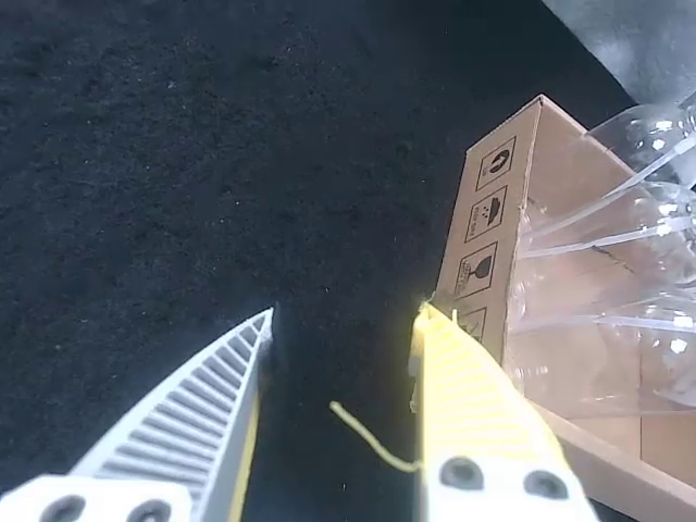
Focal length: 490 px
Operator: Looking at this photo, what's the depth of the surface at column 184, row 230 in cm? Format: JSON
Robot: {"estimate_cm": 18.3}
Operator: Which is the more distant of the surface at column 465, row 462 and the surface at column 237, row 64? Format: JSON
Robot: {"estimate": "surface at column 237, row 64"}
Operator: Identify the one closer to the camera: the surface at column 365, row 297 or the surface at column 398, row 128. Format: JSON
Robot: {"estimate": "surface at column 365, row 297"}
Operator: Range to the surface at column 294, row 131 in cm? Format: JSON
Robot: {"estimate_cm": 22.2}
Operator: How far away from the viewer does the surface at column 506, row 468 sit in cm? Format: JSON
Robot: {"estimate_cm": 8.1}
